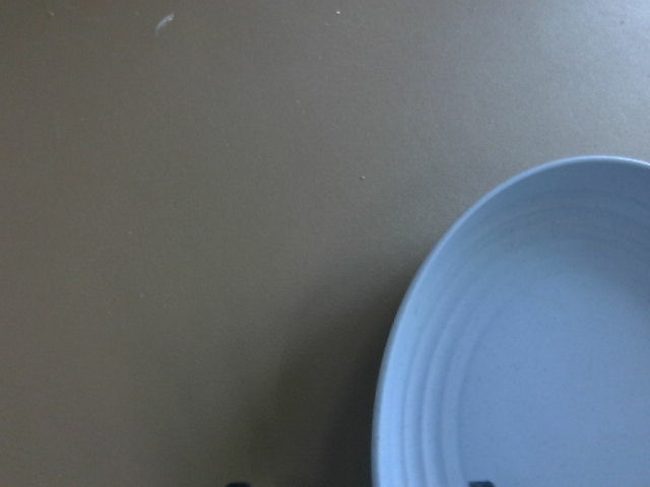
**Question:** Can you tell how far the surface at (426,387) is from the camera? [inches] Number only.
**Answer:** 7.0

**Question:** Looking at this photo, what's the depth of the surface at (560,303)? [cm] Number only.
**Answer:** 20.4

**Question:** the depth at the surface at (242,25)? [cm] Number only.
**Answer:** 19.6

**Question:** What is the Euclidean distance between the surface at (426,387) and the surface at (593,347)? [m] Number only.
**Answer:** 0.082

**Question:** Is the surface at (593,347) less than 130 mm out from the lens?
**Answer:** No.

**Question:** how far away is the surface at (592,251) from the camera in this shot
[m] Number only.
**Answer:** 0.210

